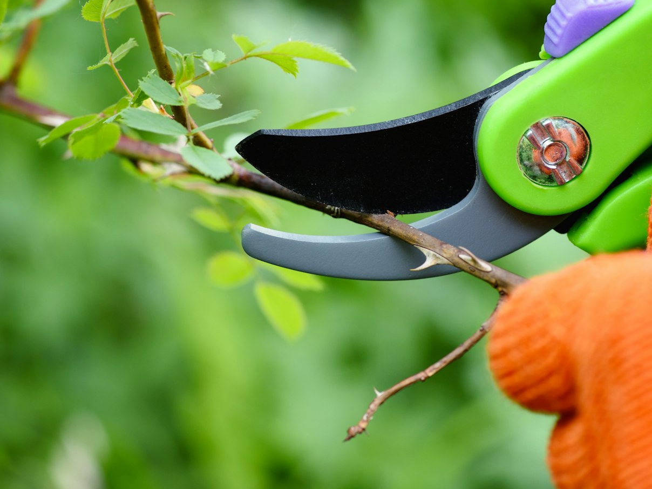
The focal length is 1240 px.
(1) Looking at this picture, how long is the gray lower blade at (397, 255)? [cm] A rough figure will do. Spell it out.
Solution: six centimetres
(2) Judging by the image, how wide do you think the black curved blade at (380, 158) is? [cm] A rough figure will do. Spell it out.
Solution: two centimetres
(3) Let me know whether the metal pivot bolt exceeds 2.5 centimetres in width. Answer yes or no.
Solution: no
(4) What is the true 3D distance from the purple safety lock at (585, 13) to the black curved blade at (380, 158)? [cm] A rough figure will do. Spell it out.
Solution: five centimetres
